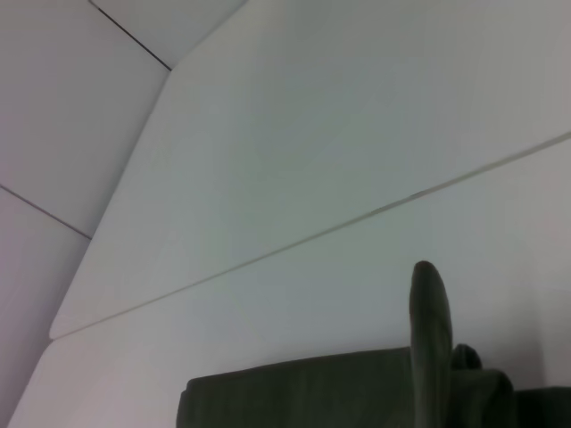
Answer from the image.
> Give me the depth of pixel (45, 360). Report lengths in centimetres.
69.7 cm.
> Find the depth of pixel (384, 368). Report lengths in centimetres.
24.7 cm.
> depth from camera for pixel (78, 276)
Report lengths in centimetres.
79.2 cm.
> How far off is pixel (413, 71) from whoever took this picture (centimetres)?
44.2 cm.
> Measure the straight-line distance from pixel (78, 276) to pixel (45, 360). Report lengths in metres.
0.135 m.
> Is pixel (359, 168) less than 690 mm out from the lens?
Yep.
